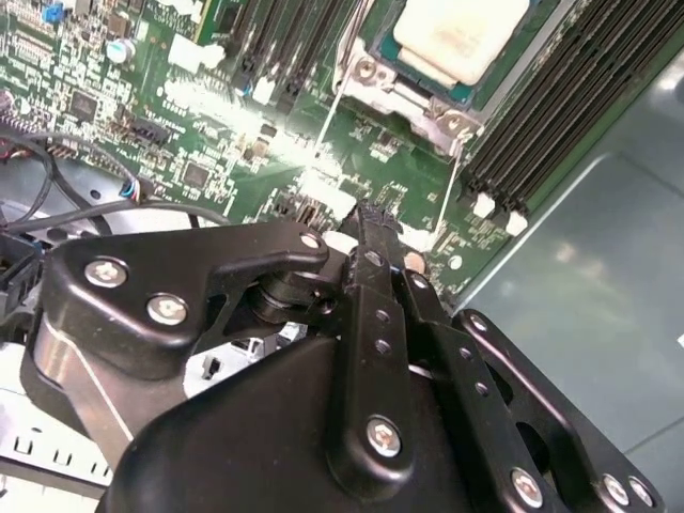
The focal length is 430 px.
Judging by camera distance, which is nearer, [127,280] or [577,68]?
[127,280]

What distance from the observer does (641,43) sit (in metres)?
0.176

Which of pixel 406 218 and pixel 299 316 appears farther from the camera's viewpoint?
pixel 406 218

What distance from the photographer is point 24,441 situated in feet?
0.677

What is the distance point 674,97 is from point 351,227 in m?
0.148

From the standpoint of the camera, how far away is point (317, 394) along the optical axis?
72 mm

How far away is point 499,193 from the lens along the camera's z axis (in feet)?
0.679

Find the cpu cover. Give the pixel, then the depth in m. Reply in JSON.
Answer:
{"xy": [374, 74], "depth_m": 0.181}

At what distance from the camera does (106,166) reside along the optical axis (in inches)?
8.42

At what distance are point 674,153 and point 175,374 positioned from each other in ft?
0.631

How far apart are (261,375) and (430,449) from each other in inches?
1.25

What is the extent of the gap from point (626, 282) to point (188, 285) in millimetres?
197

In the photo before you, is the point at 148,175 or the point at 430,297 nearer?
the point at 430,297

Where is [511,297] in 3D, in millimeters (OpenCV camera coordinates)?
(87, 22, 215)

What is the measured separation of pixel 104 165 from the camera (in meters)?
0.214

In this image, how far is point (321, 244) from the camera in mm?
119

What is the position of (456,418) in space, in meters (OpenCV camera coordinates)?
(0.022, 0.030, 0.078)

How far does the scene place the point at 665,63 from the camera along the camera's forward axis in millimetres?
181
